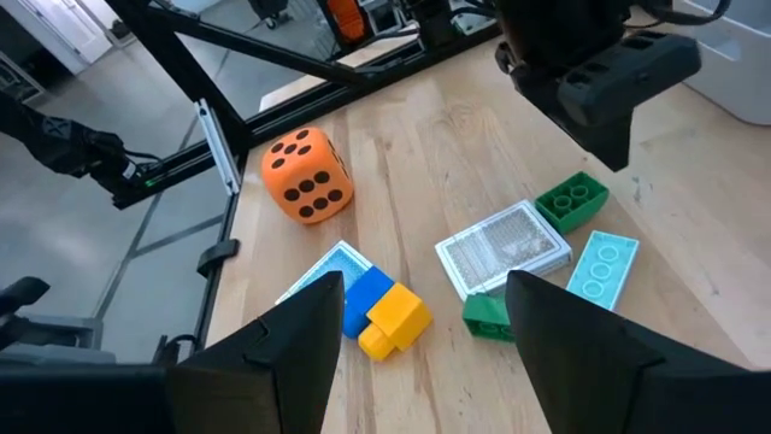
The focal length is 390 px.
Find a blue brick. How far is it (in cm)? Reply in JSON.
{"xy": [368, 289], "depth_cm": 32.6}
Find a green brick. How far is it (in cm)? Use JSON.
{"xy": [571, 203], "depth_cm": 32.0}
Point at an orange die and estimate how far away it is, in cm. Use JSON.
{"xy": [306, 179], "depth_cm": 41.5}
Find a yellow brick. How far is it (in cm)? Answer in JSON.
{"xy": [400, 315], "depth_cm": 29.8}
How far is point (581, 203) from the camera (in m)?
0.315
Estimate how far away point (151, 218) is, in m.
2.491
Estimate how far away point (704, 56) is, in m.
0.328
